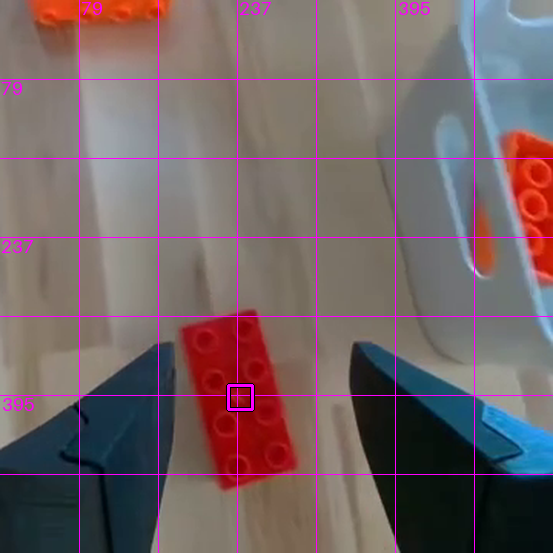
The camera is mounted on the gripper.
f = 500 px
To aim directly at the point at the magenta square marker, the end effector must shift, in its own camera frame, down.
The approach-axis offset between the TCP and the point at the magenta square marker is 7 centimeters.
